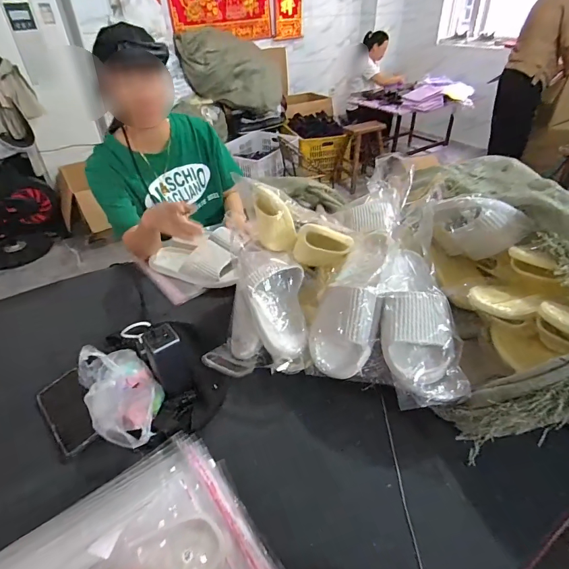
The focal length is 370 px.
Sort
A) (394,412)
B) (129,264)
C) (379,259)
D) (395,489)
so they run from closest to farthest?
(395,489)
(394,412)
(379,259)
(129,264)

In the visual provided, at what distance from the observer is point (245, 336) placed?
0.694 m

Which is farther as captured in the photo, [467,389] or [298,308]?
[298,308]

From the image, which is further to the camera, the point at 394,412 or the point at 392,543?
the point at 394,412

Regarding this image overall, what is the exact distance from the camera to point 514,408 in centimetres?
49.4

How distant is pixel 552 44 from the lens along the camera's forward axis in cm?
215.8

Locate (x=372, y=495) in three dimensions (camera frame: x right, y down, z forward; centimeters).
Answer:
(12.2, 29.3, 52.1)

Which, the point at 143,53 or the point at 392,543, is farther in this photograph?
the point at 143,53

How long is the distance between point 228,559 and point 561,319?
20.43 inches

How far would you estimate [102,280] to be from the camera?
953mm

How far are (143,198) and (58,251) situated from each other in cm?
176.3

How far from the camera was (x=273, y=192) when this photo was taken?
686mm

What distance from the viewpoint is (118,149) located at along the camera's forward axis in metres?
1.007

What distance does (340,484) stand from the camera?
54.3cm

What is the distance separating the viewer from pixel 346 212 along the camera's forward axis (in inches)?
34.48

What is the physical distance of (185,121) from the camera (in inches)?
43.15

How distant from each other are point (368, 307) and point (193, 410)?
0.331 m

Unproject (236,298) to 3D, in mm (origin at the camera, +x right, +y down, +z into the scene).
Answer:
(-97, 30, 765)

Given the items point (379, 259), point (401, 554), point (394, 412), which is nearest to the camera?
point (401, 554)

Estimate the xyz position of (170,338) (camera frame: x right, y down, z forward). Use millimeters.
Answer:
(-183, 86, 603)

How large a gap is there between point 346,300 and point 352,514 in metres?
0.302

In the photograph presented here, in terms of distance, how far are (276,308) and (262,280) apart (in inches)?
2.27

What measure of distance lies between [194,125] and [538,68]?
2.228 m
